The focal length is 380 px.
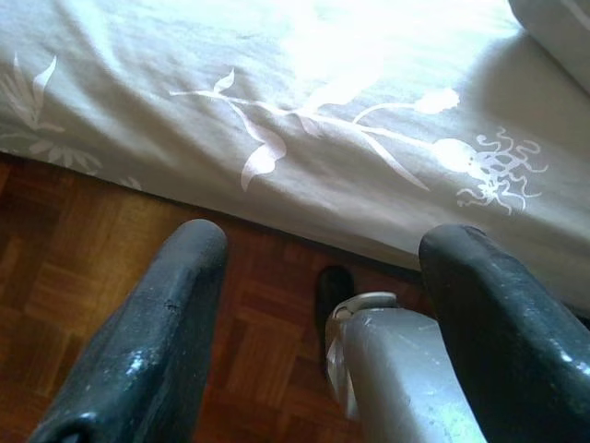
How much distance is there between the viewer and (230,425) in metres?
0.66

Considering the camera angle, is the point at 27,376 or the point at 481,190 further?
the point at 27,376

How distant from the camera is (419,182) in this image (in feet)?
0.79

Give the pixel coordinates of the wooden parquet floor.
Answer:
(111, 305)

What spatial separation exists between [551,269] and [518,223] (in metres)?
0.05

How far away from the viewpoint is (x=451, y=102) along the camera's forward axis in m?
0.24

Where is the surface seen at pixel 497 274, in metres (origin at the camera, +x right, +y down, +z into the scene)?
(0.038, 0.010, 0.070)

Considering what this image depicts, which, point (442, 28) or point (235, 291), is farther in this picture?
point (235, 291)

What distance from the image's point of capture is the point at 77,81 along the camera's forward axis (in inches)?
10.52

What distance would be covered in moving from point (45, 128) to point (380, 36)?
0.27 meters

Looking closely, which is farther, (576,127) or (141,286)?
(576,127)

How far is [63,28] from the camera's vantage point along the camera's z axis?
26.3 cm

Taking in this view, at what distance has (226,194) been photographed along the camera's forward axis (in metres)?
0.29

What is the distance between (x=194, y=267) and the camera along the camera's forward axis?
7.3 centimetres

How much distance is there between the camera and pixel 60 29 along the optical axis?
263 millimetres

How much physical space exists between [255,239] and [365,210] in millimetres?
436

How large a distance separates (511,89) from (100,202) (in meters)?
0.69

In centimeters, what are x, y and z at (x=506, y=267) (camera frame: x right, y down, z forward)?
(4.1, 0.9, 7.2)
